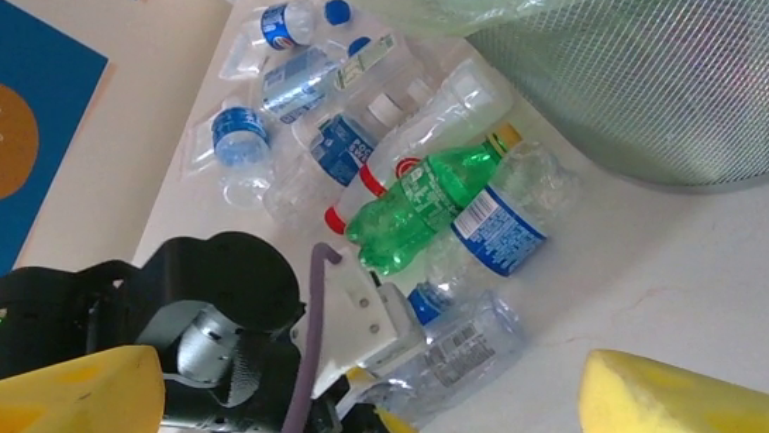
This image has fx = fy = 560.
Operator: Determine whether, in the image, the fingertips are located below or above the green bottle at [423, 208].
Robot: below
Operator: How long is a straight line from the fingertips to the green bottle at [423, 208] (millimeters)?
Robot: around 334 millimeters
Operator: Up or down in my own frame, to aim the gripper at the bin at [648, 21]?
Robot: up
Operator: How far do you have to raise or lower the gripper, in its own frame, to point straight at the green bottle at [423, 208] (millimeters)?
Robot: down 140 millimeters
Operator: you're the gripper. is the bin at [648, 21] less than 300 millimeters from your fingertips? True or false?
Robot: true
